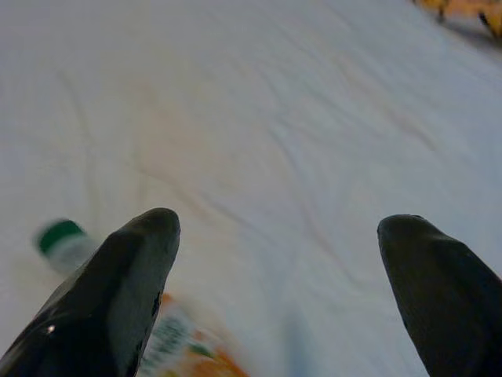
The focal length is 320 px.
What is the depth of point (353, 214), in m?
0.31
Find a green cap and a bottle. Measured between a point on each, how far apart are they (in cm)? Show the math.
Green cap: at (61, 229), depth ≈ 23.7 cm
Bottle: at (65, 245), depth ≈ 23.0 cm
Difference across the image ≈ 1.3 cm
Depth difference = 23.7 - 23.0 = 0.7 cm
Distance = sqrt(difference across the image^2 + depth difference^2) = sqrt(1.3^2 + 0.7^2) = 1.5 cm
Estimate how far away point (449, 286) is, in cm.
6.7
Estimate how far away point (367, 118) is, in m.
0.38
